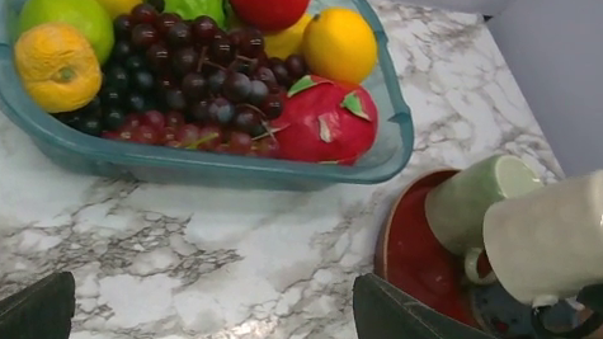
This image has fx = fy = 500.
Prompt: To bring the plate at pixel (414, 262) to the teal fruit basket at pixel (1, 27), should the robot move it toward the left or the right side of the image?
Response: Left

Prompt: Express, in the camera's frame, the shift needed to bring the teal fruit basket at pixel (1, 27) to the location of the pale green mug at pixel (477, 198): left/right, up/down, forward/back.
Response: 15.6 in right, 4.2 in down and 6.3 in forward

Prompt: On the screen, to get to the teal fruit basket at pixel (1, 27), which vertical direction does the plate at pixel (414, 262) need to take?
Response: Up

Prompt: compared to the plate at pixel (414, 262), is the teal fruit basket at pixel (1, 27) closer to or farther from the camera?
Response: Closer

